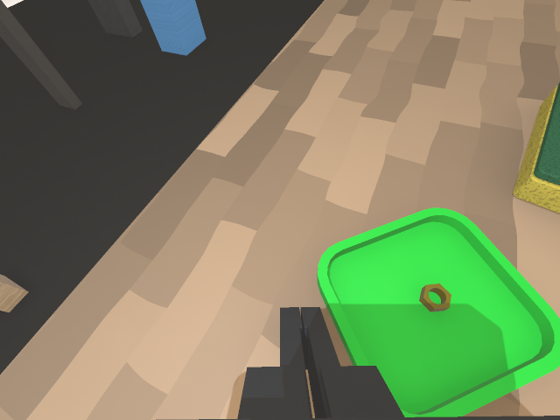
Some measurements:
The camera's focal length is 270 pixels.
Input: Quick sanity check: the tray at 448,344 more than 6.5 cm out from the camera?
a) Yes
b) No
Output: a
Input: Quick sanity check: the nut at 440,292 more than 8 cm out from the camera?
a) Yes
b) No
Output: a
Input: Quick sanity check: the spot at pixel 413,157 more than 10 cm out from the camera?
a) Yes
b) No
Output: a
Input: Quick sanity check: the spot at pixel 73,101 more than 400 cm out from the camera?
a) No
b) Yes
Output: a
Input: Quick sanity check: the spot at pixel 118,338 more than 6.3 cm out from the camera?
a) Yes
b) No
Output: a
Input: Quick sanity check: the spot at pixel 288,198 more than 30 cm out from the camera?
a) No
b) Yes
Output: a
